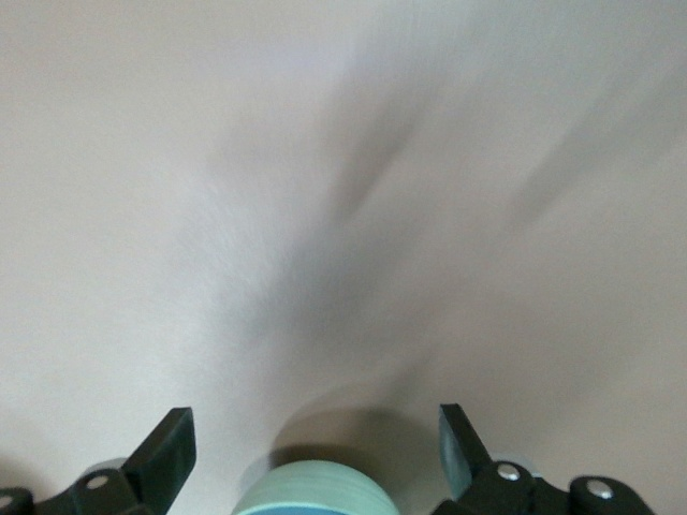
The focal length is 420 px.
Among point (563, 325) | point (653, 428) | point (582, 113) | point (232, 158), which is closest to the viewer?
point (582, 113)

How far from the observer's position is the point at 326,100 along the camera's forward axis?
0.196m

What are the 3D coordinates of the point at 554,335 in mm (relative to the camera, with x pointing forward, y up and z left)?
(239, -44, -121)

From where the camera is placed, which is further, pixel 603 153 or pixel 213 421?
pixel 213 421

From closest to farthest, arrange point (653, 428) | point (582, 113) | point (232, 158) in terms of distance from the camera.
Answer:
point (582, 113)
point (232, 158)
point (653, 428)

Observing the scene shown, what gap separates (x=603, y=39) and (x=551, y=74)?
0.90 inches

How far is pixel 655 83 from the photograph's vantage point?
7.01 inches

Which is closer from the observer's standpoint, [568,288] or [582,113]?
[582,113]

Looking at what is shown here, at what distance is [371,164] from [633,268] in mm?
148

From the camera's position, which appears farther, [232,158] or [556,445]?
[556,445]

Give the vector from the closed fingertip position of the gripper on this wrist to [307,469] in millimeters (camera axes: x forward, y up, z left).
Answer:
(120, -85, 16)

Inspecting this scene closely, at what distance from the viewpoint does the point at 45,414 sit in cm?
31.7

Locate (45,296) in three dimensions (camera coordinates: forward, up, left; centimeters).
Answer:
(26.6, -2.4, 19.4)

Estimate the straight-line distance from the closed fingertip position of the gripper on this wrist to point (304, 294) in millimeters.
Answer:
91

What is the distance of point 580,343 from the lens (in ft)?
0.787

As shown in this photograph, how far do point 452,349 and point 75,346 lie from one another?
0.251 meters

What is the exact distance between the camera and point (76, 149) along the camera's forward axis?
22.0 cm

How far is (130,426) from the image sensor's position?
0.313 meters

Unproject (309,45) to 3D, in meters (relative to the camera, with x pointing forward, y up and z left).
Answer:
(0.186, 0.096, 0.016)

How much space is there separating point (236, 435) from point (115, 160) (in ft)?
0.675

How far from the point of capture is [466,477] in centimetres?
11.5

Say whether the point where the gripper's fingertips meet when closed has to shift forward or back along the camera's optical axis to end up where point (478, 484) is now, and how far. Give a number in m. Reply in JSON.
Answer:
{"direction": "back", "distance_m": 0.063}

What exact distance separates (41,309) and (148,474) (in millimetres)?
215

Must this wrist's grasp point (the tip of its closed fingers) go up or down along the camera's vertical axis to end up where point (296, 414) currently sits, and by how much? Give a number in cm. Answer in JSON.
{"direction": "down", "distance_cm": 4.9}

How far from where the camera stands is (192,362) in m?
0.277

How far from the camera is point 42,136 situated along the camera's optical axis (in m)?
0.218

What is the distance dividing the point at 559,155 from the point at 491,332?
10.5 cm
